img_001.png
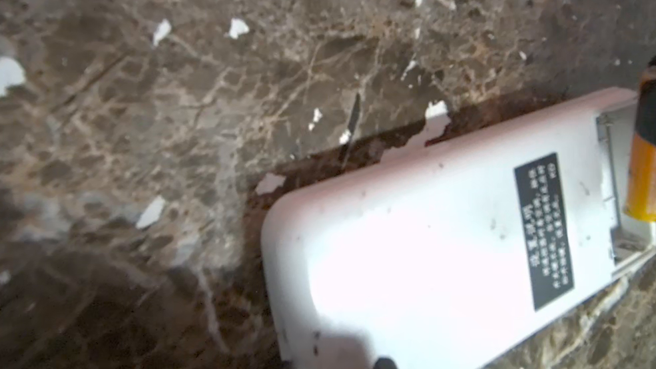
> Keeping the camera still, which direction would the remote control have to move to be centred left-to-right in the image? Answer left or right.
Left
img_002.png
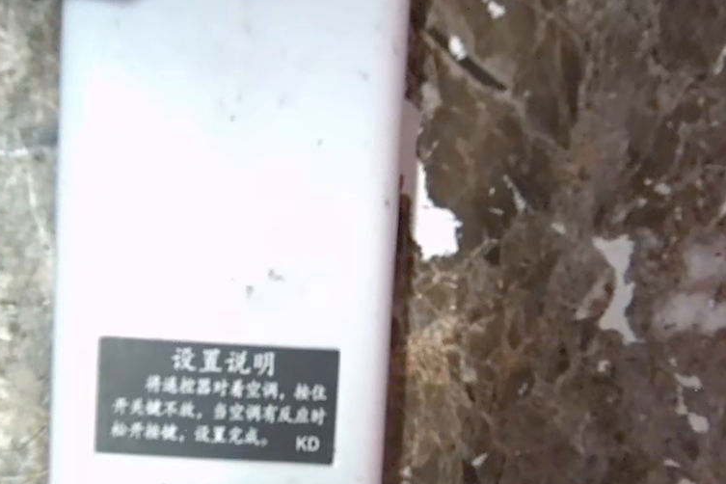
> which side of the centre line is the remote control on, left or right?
Left
